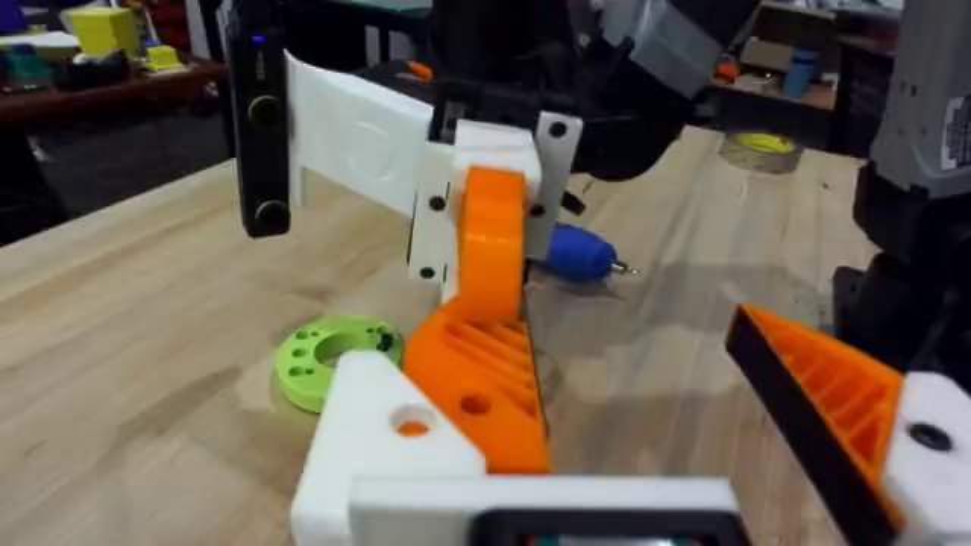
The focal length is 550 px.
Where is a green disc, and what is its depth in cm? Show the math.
Position in the image: (311, 349)
Edges: (281, 386), (389, 324)
Apparent size = √((389 − 281)² + (386 − 324)²) = 125 px
Actual size ≈ 8.9 cm
Distance from the camera = focal length × actual size / apparent size = 550 × 8.9 / 125 = 39.2 cm
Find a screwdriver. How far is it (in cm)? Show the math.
Position in the image: (581, 260)
Edges: (583, 281), (601, 238)
Apparent size = √((601 − 583)² + (281 − 238)²) = 47 px
Actual size ≈ 4.2 cm
Distance from the camera = focal length × actual size / apparent size = 550 × 4.2 / 47 = 49.1 cm
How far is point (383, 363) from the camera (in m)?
0.156
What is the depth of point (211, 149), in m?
3.020
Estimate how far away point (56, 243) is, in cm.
52.6
